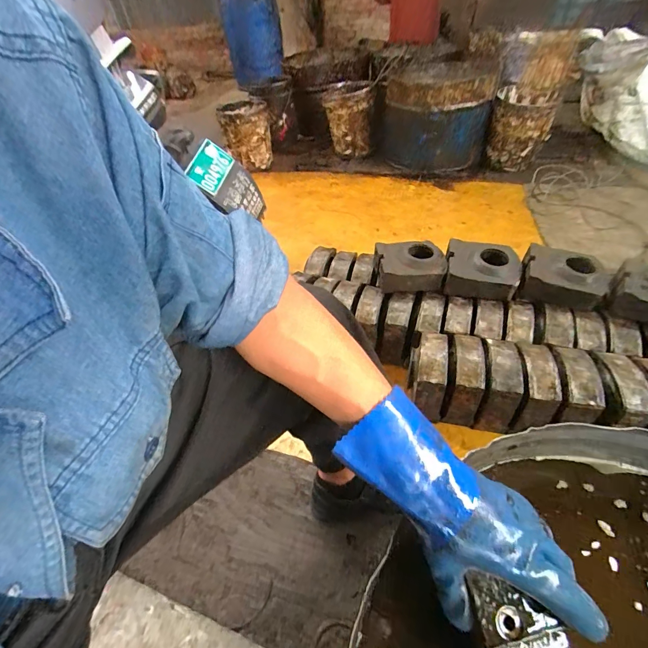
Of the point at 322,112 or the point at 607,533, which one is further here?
the point at 322,112

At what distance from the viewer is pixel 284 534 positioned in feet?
2.41

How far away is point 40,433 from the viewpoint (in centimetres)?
18.1

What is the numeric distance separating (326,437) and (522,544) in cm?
23.9

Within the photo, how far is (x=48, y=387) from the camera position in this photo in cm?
19.5

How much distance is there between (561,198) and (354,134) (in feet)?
3.96

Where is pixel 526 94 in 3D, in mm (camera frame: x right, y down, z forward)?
(1076, -1217, 1915)

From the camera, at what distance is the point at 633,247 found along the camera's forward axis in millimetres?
1470

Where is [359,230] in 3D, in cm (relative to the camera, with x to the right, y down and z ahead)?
(16.7, -43.8, 169.0)

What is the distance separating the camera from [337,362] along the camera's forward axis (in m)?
0.34

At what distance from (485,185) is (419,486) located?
6.482ft

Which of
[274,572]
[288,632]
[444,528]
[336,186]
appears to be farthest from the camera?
[336,186]

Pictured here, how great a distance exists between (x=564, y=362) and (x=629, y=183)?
1.71 metres

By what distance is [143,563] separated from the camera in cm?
72.6

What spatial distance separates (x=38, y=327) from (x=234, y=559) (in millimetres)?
709

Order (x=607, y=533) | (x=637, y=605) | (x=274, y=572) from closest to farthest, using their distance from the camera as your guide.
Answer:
1. (x=637, y=605)
2. (x=607, y=533)
3. (x=274, y=572)

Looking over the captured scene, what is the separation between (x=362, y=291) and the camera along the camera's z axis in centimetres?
107.9

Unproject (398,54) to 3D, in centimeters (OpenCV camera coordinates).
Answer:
(44.6, -160.8, 214.9)

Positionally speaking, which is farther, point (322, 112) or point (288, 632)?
point (322, 112)

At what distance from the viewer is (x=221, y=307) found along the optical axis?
1.021ft

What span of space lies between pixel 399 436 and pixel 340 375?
0.243 ft

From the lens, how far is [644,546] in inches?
16.09

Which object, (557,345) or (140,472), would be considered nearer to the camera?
(140,472)
